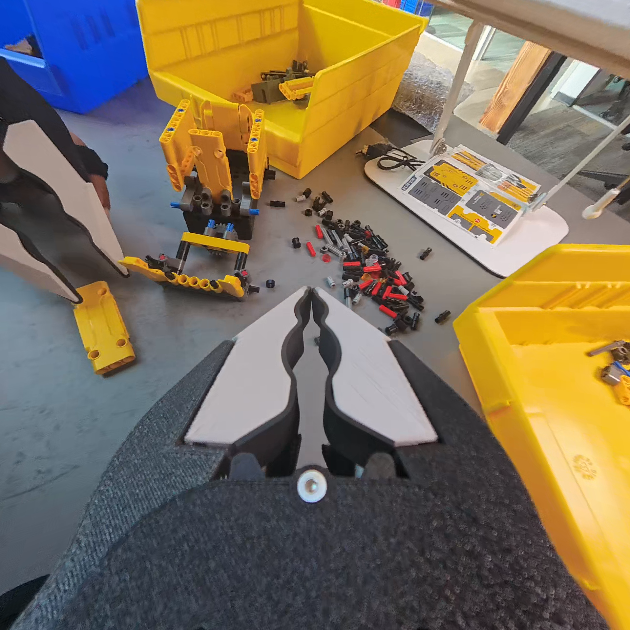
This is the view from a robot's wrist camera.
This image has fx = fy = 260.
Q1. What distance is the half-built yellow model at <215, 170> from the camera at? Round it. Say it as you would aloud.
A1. twenty-one centimetres

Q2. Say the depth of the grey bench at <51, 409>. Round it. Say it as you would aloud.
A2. sixteen centimetres

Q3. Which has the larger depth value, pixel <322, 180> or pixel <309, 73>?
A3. pixel <309, 73>

